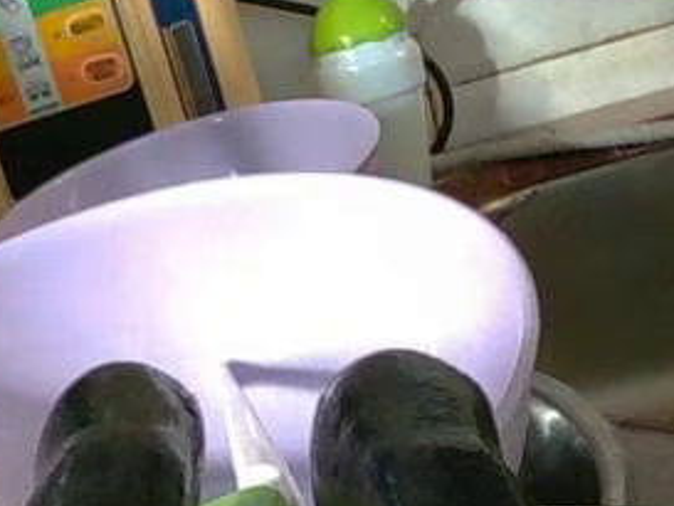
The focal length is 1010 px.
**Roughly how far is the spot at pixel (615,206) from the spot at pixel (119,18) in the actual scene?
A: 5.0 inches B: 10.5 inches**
B

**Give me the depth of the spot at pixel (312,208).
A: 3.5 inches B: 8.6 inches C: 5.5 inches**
B

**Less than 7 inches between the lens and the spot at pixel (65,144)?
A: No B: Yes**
A

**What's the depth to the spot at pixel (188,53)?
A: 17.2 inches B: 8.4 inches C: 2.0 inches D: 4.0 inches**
A

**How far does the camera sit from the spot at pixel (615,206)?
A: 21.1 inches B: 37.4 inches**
A

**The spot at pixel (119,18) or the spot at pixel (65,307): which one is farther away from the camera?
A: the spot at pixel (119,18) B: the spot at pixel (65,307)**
A

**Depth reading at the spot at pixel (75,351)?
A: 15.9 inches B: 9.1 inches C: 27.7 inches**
B

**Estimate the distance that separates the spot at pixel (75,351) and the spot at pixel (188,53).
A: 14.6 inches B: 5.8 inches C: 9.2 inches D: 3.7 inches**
C

